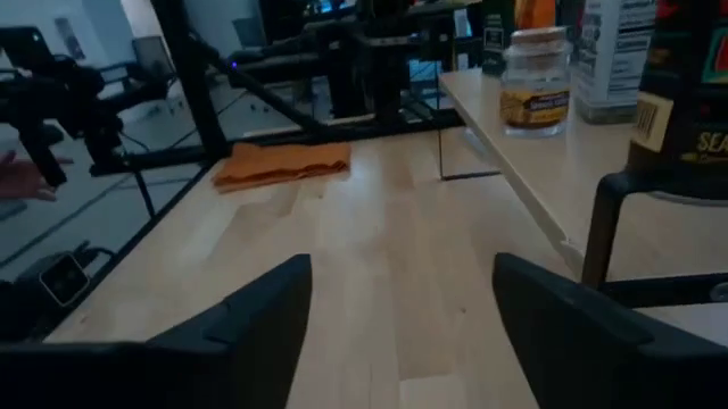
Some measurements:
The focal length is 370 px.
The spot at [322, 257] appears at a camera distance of 16.0 in.
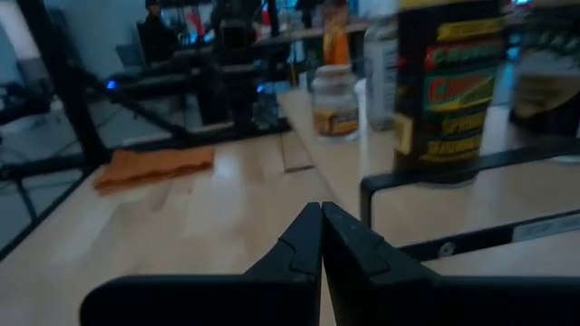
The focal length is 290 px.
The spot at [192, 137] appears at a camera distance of 28.9 in.
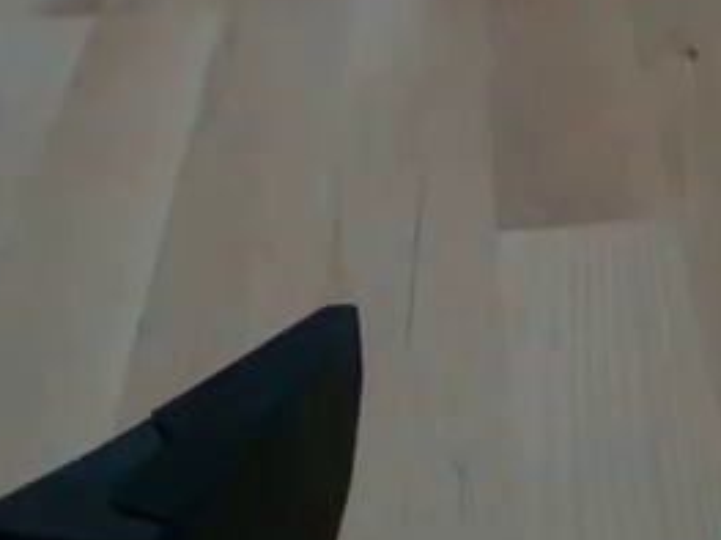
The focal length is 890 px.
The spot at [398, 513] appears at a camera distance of 7.2 in.
